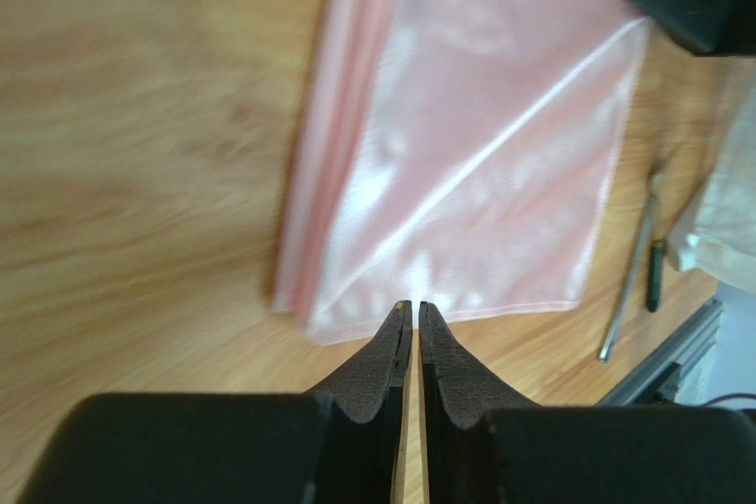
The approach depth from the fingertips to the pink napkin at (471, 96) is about 12 cm.
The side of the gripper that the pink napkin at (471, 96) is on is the right.
